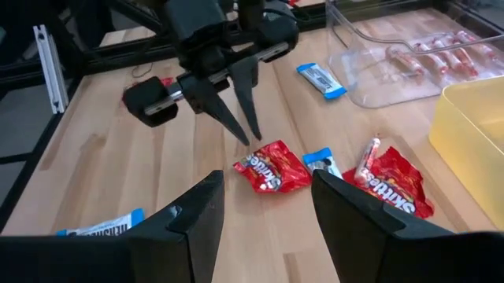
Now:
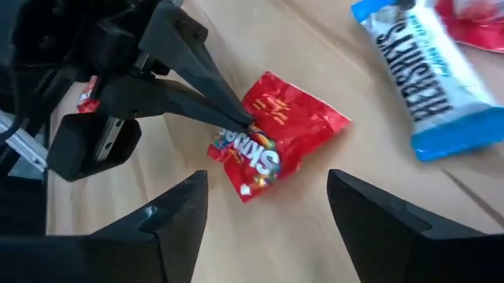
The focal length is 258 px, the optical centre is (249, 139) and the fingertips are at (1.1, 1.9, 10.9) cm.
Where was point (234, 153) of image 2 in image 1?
[252, 171]
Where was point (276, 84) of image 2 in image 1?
[284, 148]
